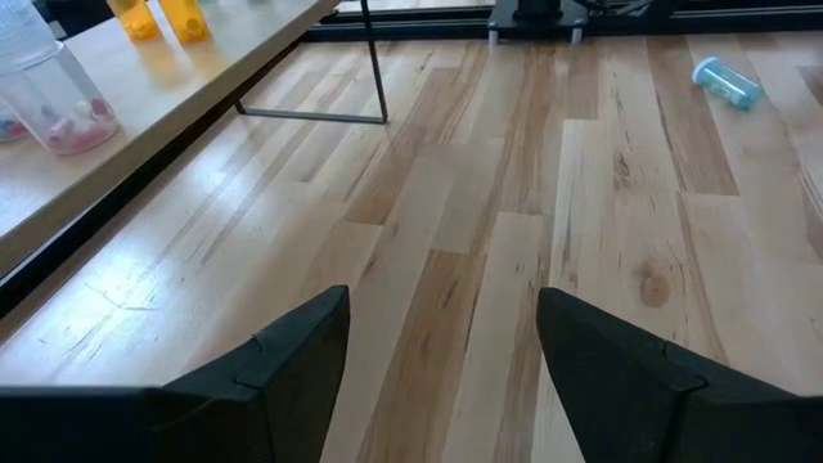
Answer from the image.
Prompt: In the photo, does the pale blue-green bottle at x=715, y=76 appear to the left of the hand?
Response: no

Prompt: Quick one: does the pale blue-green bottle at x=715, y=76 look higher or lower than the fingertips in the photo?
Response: higher

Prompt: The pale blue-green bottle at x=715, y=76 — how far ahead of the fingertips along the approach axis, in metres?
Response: 0.339 m

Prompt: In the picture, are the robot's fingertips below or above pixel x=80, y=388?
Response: above

